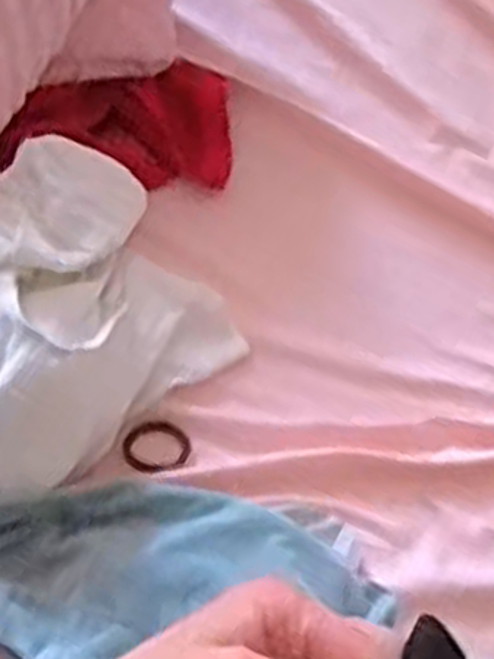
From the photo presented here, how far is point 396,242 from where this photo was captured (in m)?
0.869

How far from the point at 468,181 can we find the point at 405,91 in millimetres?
95

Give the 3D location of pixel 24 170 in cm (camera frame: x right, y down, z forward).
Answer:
(-14.8, -10.5, 74.8)

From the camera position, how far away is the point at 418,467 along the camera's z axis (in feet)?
2.587

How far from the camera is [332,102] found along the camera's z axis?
3.007ft

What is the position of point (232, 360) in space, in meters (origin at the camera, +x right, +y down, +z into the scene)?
(-0.010, 0.022, 0.802)

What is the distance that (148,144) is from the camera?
85.9cm

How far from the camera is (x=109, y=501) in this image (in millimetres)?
718

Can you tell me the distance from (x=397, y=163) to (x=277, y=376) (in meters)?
0.217

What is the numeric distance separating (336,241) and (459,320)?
4.47 inches

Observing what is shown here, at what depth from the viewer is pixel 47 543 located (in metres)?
0.714

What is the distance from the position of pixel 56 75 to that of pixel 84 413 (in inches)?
10.52

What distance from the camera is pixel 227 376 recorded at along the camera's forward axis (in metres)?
0.796

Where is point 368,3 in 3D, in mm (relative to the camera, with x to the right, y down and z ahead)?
(103, -276, 948)

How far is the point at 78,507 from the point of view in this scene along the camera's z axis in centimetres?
71.4

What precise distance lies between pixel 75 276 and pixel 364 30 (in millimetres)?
348

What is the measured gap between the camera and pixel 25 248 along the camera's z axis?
0.719 metres
